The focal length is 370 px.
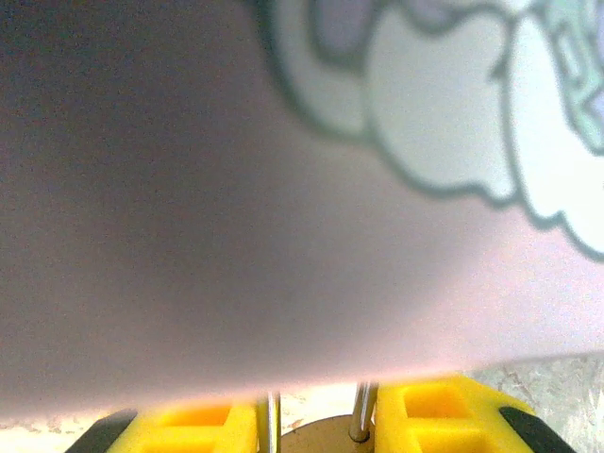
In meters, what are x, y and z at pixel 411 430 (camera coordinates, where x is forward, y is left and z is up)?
(0.056, -0.016, -0.031)

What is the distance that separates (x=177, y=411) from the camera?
0.205 ft

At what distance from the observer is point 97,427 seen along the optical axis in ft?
0.190

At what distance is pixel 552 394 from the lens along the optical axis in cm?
23.2

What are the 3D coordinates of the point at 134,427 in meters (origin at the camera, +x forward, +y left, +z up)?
(0.057, 0.027, -0.031)

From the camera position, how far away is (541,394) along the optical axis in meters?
0.221

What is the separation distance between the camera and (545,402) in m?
0.228

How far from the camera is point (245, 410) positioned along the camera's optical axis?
2.48 inches

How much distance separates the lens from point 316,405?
0.118 m

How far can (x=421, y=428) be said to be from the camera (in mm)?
57

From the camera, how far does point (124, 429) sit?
0.186ft

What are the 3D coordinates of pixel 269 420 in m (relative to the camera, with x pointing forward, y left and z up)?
(0.060, 0.006, -0.031)
